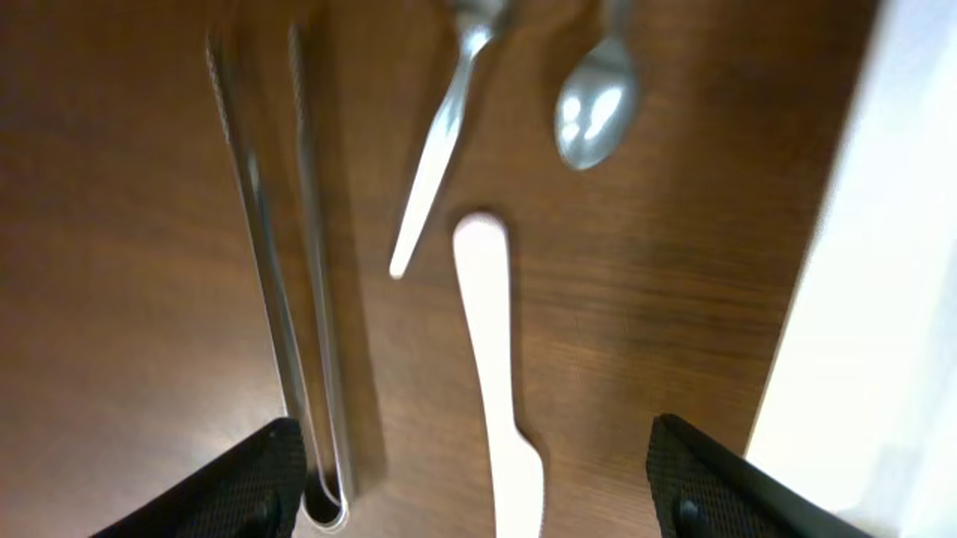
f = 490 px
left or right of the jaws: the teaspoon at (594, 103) Right, as far as I can tell.
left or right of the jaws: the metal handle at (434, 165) Left, as far as I can tell.
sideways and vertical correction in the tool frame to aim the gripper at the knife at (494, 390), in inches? The in-plane displacement from the gripper axis to the knife at (494, 390) amounts to 0.3 inches to the right and 2.8 inches down.
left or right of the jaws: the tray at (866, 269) Right, as far as I can tell.
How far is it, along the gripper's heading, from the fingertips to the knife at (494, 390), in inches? 3.9 inches from the fingertips.
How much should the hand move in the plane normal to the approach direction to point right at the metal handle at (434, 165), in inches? Move 0.8 inches to the left and 0.8 inches up.
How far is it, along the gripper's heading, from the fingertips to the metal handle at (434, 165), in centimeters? 13.6 centimeters in the pointing direction.
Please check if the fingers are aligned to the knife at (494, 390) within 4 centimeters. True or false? false
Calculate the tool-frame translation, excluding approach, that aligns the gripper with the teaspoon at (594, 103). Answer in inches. In gripper coordinates, pointing the fingers straight at the teaspoon at (594, 103) calls for a shift of 1.7 inches to the right and 1.9 inches up.
